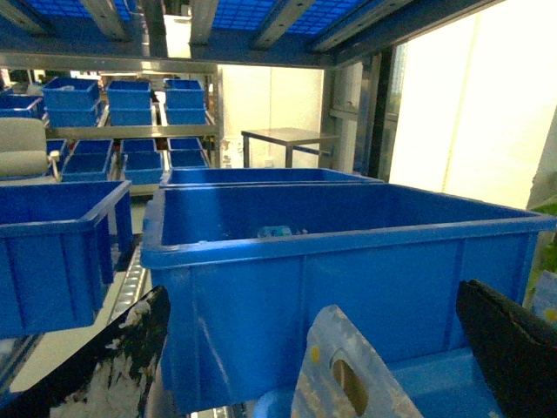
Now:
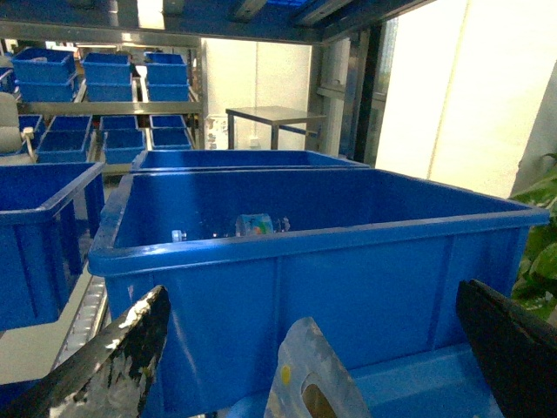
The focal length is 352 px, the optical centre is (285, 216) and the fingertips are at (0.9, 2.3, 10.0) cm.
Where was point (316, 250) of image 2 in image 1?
[337, 250]
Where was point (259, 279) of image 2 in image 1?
[287, 277]
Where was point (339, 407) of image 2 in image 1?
[364, 373]
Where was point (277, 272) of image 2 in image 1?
[302, 270]
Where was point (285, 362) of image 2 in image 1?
[314, 344]
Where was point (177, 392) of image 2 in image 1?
[210, 382]
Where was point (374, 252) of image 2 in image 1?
[389, 253]
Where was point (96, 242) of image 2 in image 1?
[145, 241]
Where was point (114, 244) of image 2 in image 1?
[161, 242]
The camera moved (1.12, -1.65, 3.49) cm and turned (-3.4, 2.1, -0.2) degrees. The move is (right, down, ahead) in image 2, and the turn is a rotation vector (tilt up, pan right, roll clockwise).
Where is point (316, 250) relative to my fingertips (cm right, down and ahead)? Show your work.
In image 1: (337, 250)
Lens distortion: small
With the camera's turn undone = (337, 250) rotated by (3.4, -2.1, 0.2) degrees = (324, 229)
Disparity in y = 229 - 250 = -21 px
Pixels from centre = 229 - 216 = 13 px
Depth = (focal length × move down - pixels from centre × move ahead) / disparity = (352 × (-1.65) - 13 × 3.49) / (-21) = (-580.8 - 45.37) / (-21) = -626.17 / (-21) = 29.8 cm
Right of the camera = (x - centre x) × depth / focal length = (316 - 285) × 29.8 / 352 = 2.6 cm
Down from the camera = (y - centre y) × depth / focal length = (250 - 216) × 29.8 / 352 = 2.9 cm
Offset = (right, down, depth) - fingertips = (2.6, 2.9, 29.8) - (0.9, 2.3, 10.0) = (1.7, 0.6, 19.8) cm
Between the fingers? no
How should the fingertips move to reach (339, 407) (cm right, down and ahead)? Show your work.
In image 1: (364, 373)
Lens distortion: small
With the camera's turn undone = (364, 373) rotated by (3.4, -2.1, 0.2) degrees = (348, 348)
Disparity in y = 348 - 407 = -59 px
Pixels from centre = 348 - 216 = 132 px
Depth = (focal length × move down - pixels from centre × move ahead) / disparity = (352 × (-1.65) - 132 × 3.49) / (-59) = (-580.8 - 460.68) / (-59) = -1041.48 / (-59) = 17.7 cm
Right of the camera = (x - centre x) × depth / focal length = (339 - 285) × 17.7 / 352 = 2.7 cm
Down from the camera = (y - centre y) × depth / focal length = (407 - 216) × 17.7 / 352 = 9.6 cm
Offset = (right, down, depth) - fingertips = (2.7, 9.6, 17.7) - (0.9, 2.3, 10.0) = (1.8, 7.3, 7.7) cm
Between the fingers? no
